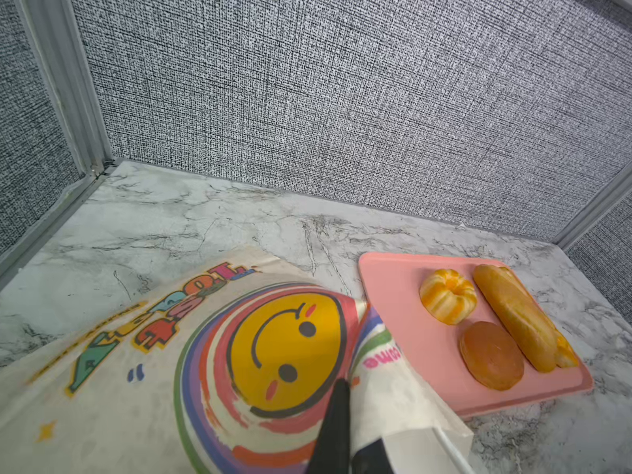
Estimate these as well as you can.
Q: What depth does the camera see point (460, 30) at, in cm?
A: 44.1 centimetres
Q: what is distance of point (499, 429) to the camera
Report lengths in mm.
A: 321 millimetres
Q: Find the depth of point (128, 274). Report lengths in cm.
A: 37.7 centimetres
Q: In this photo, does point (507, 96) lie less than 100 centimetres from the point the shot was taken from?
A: yes
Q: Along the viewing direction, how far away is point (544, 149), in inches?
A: 22.7 inches
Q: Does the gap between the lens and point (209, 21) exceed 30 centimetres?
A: yes
